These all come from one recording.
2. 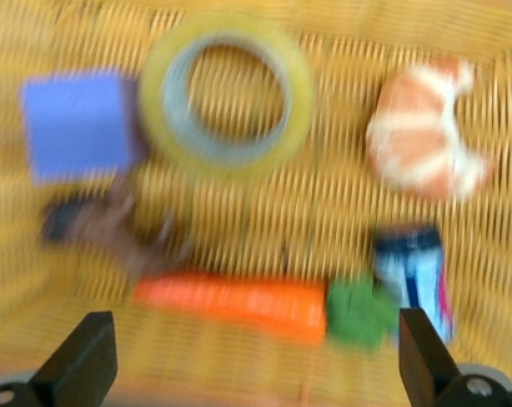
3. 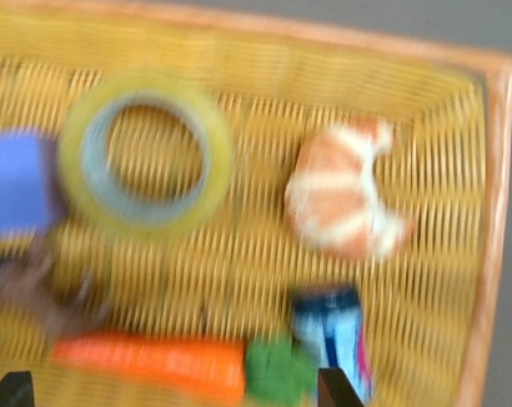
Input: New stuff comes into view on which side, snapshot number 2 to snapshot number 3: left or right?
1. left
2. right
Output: 2
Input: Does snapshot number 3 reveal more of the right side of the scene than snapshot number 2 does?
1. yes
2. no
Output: 1
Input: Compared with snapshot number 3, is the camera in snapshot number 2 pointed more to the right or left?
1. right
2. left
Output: 2
